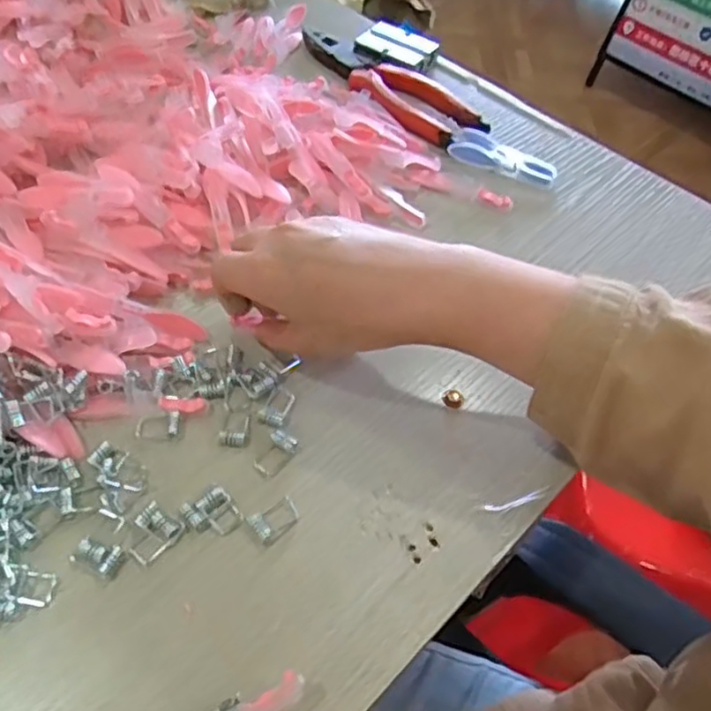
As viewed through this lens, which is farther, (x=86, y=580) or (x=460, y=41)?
(x=460, y=41)

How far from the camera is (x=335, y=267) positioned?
1.023 ft

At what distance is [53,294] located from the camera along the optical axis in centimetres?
36.4

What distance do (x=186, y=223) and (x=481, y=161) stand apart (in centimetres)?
21.4

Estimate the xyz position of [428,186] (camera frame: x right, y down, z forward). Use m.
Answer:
(0.052, -0.120, 0.476)

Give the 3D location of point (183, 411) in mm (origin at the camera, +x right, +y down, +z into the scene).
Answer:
(-91, 30, 356)

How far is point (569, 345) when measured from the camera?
29.1 cm

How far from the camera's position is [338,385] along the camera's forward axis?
37.3 centimetres

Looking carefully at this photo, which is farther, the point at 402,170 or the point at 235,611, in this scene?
the point at 402,170

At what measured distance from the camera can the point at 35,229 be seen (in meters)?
0.402

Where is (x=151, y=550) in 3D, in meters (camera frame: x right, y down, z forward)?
(-0.095, 0.091, 0.313)

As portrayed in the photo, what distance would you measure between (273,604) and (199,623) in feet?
0.107

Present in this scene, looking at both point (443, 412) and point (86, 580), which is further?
point (443, 412)

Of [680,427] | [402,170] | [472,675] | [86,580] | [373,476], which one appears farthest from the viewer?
[402,170]

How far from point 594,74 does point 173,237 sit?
5.901 feet

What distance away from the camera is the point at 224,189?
1.417ft

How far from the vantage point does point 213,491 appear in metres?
0.327

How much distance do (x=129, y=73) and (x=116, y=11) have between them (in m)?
0.113

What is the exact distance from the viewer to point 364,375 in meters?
0.379

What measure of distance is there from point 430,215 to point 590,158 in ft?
0.464

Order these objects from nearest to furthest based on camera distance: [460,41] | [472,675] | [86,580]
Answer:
1. [86,580]
2. [472,675]
3. [460,41]

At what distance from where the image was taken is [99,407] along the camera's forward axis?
0.353m

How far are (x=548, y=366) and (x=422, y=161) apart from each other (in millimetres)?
234
